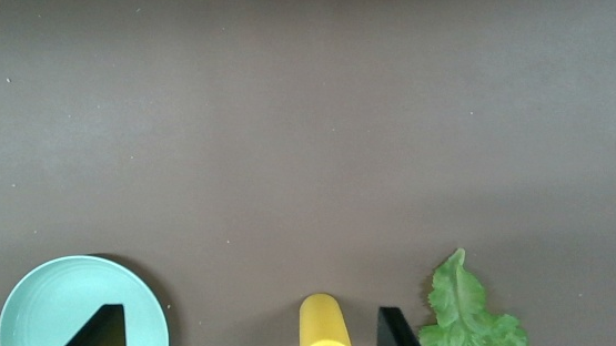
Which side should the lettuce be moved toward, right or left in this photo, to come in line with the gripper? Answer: left
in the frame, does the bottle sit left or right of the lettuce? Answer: left
